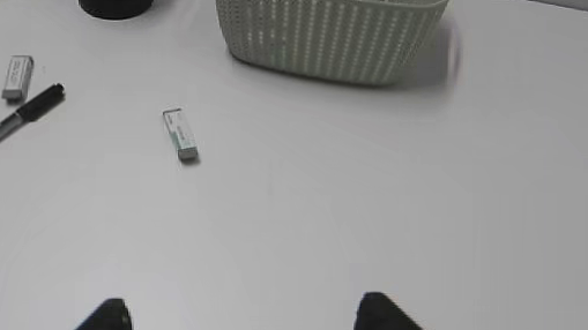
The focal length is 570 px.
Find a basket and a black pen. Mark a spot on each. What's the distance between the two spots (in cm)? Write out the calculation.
Basket: at (336, 24), depth ≈ 47.0 cm
Black pen: at (41, 105), depth ≈ 47.9 cm
Difference in the image plane ≈ 25.6 cm
Depth difference = 47.9 − 47.0 = 0.9 cm
Straight-line distance = √(difference in the image plane² + depth difference²) = √(25.6² + 0.9²) = 25.6 cm
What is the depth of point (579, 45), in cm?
57.7
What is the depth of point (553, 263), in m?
0.416
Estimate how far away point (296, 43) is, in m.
0.496
